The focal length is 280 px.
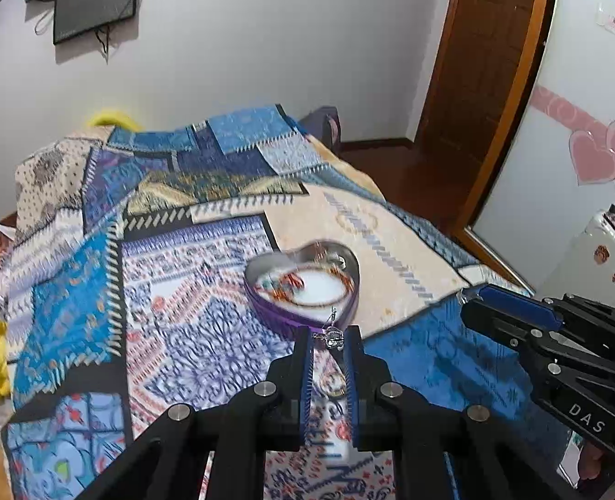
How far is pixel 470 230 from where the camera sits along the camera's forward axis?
1.181m

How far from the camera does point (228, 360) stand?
20.1 cm

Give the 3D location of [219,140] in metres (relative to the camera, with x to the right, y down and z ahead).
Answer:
(-0.228, -0.278, 0.660)

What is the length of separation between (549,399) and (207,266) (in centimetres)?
28.5

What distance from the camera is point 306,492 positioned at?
0.415 ft

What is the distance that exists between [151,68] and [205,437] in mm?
1427

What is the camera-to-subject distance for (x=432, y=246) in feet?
1.048

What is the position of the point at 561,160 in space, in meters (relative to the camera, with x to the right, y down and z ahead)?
(0.919, -0.350, 0.683)

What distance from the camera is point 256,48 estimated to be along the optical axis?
1.133 metres

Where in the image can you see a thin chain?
(333, 336)

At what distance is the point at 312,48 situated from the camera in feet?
4.116

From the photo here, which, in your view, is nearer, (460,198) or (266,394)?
(266,394)

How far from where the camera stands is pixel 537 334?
0.330 ft

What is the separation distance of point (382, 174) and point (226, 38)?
125.1 centimetres

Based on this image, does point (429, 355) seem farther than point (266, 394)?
Yes

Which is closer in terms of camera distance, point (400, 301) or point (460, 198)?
point (400, 301)

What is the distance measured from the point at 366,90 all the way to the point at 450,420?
192.3 cm

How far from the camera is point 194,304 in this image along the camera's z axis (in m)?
0.240
